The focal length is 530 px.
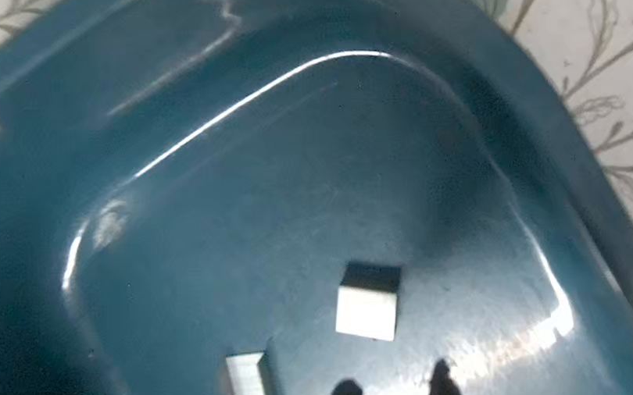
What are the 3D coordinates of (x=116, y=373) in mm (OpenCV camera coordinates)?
(-57, 47, 177)

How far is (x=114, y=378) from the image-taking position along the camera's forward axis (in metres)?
0.18

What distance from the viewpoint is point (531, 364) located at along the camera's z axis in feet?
0.46

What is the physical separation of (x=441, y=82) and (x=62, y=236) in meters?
0.11

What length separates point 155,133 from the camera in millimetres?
148

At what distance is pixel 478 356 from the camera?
142 millimetres

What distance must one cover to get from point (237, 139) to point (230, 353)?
59 mm

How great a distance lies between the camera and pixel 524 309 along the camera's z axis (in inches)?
5.34

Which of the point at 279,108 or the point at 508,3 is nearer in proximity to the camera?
the point at 508,3

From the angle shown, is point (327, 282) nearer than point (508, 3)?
No

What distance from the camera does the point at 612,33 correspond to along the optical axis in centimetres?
11.3

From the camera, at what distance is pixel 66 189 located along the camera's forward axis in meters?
0.15

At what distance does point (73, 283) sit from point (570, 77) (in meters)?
0.15

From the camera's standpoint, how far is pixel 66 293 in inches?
6.77

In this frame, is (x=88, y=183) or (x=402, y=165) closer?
(x=402, y=165)

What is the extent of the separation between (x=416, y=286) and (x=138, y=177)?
8.2 centimetres

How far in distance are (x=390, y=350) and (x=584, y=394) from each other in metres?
0.05

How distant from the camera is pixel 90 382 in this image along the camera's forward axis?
176mm

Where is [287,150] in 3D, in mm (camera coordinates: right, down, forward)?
(-7, -13, 143)

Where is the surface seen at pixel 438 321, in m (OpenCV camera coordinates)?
(0.033, 0.030, 0.144)

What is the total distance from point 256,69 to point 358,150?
0.107 ft
